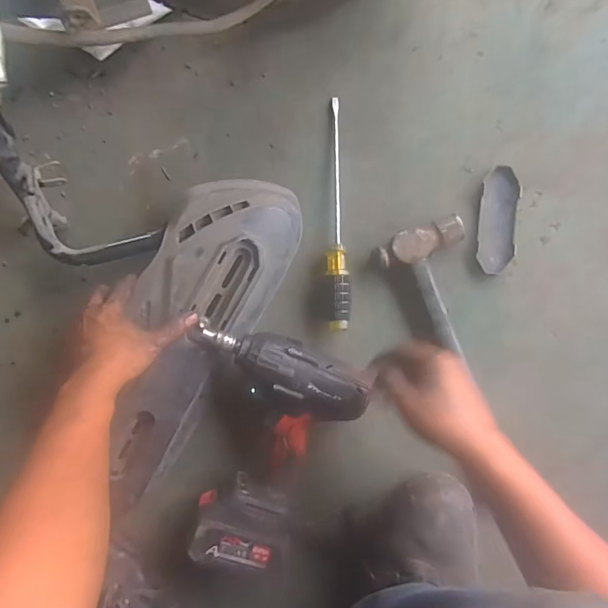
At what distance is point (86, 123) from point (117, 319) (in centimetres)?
30.5

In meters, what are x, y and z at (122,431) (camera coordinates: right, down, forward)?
(-0.225, 0.157, 0.549)

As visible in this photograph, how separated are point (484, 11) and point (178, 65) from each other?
0.394 meters

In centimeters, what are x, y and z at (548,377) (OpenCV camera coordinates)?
(29.8, 8.9, 54.1)

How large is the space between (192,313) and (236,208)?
13.6 cm

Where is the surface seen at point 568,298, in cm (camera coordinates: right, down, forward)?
(32.2, -0.6, 54.3)

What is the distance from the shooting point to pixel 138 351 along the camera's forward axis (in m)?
0.464

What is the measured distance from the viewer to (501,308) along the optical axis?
1.777ft

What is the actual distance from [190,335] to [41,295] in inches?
10.02

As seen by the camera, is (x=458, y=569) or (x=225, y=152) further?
(x=225, y=152)

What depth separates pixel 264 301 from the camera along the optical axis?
55.7 cm

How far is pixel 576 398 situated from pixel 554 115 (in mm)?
348

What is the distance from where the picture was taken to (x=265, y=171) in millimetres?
581

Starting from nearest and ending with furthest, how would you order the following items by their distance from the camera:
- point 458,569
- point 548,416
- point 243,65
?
1. point 458,569
2. point 548,416
3. point 243,65

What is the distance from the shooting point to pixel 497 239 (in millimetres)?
540

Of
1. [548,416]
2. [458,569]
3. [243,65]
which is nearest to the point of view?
[458,569]

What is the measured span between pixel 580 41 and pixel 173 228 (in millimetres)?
545

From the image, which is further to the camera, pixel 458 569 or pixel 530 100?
pixel 530 100

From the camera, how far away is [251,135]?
58.2 cm

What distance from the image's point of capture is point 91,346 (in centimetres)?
45.6

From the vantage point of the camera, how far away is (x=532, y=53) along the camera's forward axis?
0.545 meters

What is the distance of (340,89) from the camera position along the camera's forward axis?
22.32 inches

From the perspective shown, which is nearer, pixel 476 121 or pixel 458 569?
pixel 458 569
